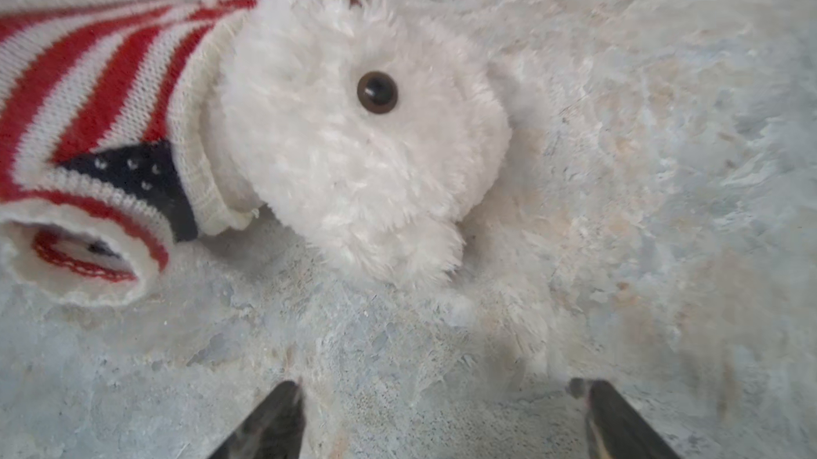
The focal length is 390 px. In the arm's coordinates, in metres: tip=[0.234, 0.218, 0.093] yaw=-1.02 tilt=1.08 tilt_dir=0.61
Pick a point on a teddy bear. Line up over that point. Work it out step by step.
Teddy bear: at (358, 143)
Where the gripper would land: (453, 433)
Error right in the image ≈ -0.027 m
Error up in the image ≈ 0.081 m
Image right, in the arm's axes = (cos(yaw), sin(yaw)) = (cos(-1.02), sin(-1.02)) = (0.523, -0.852)
Image up, in the arm's axes = (-sin(yaw), cos(yaw)) = (0.852, 0.523)
Move = error right · image right + error up · image up = -0.027 · (0.523, -0.852) + 0.081 · (0.852, 0.523) = (0.055, 0.065) m
New position = tip + move = (0.234, 0.218) + (0.055, 0.065) = (0.289, 0.283) m
Length of the move = √(0.055² + 0.065²) = 0.085 m
Already lined up (within 0.02 m)? 0.085 ≥ 0.02, so no
